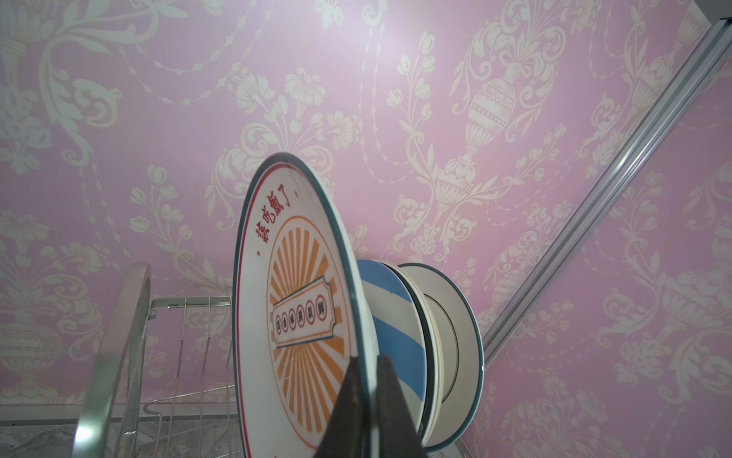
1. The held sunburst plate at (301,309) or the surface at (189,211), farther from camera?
The surface at (189,211)
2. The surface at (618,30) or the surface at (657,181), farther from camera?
The surface at (657,181)
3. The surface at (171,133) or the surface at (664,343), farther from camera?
The surface at (664,343)
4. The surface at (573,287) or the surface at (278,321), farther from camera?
The surface at (573,287)
